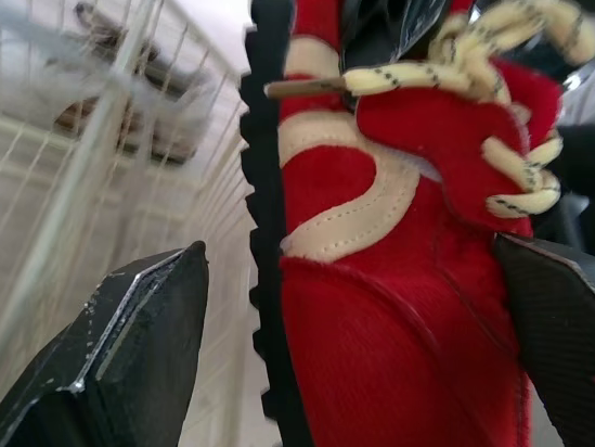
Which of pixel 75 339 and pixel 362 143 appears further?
pixel 362 143

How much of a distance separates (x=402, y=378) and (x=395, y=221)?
0.03m

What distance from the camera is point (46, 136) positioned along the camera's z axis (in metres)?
0.26

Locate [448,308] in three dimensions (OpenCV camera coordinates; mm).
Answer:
(30, 17, 84)

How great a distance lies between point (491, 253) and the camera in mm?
92

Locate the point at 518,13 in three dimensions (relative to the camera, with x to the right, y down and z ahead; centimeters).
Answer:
(5.0, -4.8, 9.6)

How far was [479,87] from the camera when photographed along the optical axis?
97 mm

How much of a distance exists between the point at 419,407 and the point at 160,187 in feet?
0.85

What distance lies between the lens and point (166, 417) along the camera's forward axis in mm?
71

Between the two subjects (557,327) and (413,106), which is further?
(413,106)

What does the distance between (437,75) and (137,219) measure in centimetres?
22.7

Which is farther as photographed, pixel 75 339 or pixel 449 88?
pixel 449 88

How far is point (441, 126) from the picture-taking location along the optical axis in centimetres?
9.9

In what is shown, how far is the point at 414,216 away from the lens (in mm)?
96

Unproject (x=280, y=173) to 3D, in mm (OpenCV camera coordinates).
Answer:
(-5, -14, 117)

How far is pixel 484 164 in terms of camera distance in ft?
0.31

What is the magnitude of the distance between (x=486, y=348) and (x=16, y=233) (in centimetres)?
24.0

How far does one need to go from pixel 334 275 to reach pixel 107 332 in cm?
4.5

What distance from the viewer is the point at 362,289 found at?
8.6cm

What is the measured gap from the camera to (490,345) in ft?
0.27

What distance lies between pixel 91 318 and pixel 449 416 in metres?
0.06
